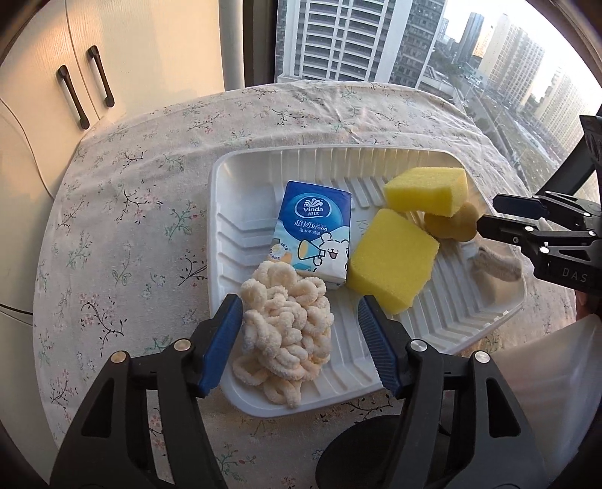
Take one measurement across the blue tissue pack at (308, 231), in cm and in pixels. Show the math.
Actual size: about 5.2 cm
Edge pixels: (275, 225), (350, 239)
Size in pixels = sqrt((350 - 275)^2 + (239 - 225)^2) = 76 px
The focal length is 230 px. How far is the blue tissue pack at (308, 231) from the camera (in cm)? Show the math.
Distance from the camera = focal length * actual size / size in pixels = 230 * 5.2 / 76 = 15.7 cm
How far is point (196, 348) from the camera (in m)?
0.073
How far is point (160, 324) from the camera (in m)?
0.141
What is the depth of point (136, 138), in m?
0.237
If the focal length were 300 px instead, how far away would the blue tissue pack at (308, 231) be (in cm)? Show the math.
Distance from the camera = focal length * actual size / size in pixels = 300 * 5.2 / 76 = 20.5 cm
